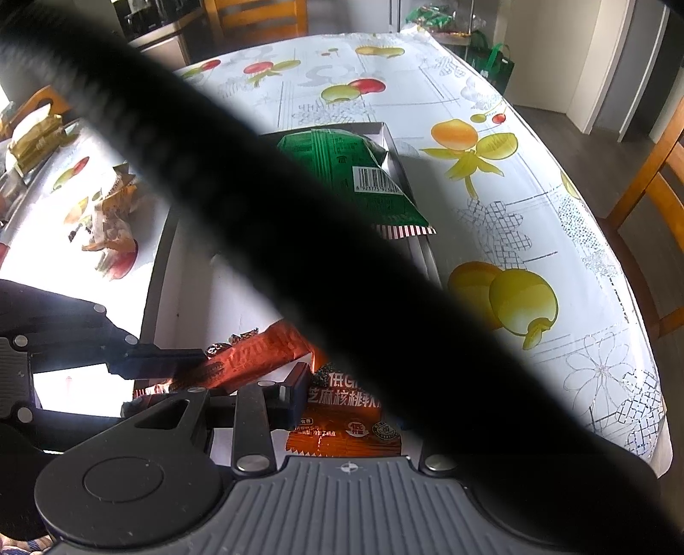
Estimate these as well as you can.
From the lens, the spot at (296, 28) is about 985 millimetres away.
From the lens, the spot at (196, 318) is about 222 millimetres away.
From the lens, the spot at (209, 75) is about 467 millimetres away.
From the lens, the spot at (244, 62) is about 477 millimetres away.
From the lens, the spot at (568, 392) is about 175 millimetres away.
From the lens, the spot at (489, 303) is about 217 millimetres away.
